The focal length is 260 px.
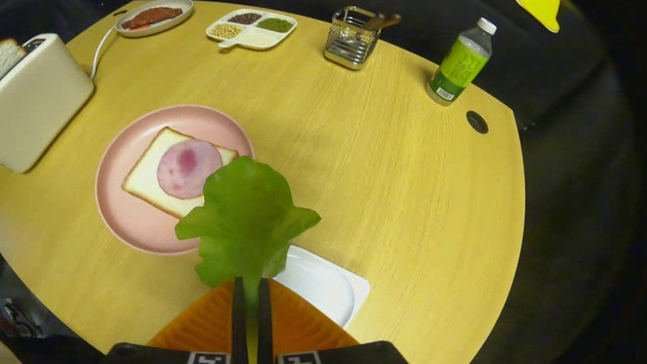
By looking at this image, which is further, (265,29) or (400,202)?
(265,29)

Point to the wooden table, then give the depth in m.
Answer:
[377,146], 0.361 m

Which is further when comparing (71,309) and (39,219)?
(39,219)

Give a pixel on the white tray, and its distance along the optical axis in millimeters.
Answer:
(329,283), 265 millimeters

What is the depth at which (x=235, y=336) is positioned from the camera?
0.080 meters

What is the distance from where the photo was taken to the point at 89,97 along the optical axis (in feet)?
1.014

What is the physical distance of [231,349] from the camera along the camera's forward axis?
0.233ft

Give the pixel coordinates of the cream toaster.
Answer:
[27, 102]

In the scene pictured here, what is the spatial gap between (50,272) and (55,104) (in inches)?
11.54

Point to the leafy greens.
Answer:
[246, 219]

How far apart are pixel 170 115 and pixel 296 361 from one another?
1.118ft

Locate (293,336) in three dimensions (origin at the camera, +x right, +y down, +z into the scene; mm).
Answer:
(-8, 69, 87)

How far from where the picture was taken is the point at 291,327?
93 millimetres

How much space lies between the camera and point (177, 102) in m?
0.337

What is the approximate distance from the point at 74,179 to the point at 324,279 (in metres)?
0.368

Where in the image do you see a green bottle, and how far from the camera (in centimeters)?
[461, 70], 36.3 centimeters

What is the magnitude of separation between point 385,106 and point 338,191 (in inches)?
7.44

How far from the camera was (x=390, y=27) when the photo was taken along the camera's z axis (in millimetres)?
520

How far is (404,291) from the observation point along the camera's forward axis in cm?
28.0

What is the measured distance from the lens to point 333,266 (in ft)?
0.895

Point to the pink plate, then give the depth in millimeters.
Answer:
(127, 202), 246 millimeters

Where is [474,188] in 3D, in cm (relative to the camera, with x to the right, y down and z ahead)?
(24.3, 1.1, 36.9)

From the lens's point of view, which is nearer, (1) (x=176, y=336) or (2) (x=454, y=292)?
(1) (x=176, y=336)
